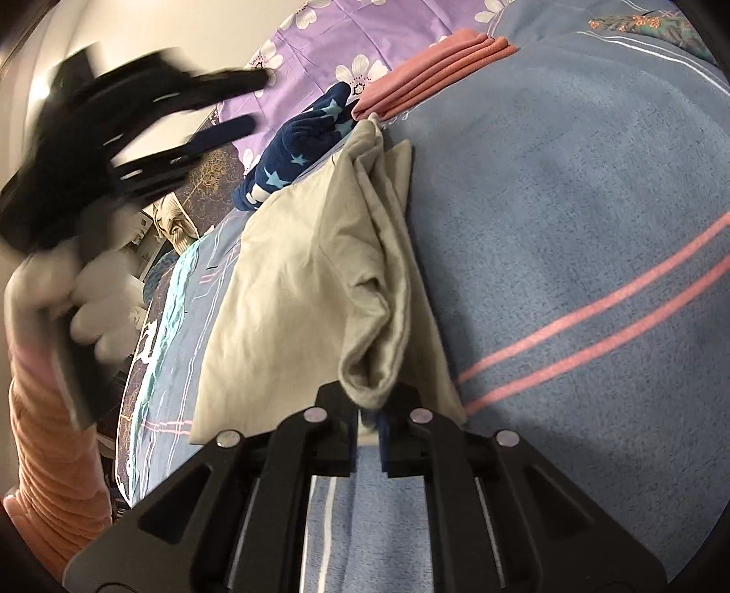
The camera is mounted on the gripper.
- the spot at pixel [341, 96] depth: 42.7 cm.
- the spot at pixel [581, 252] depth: 8.3 cm.
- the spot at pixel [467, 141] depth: 16.7 cm.
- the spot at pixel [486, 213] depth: 12.7 cm.
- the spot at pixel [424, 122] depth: 22.9 cm.
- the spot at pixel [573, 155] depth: 9.9 cm.
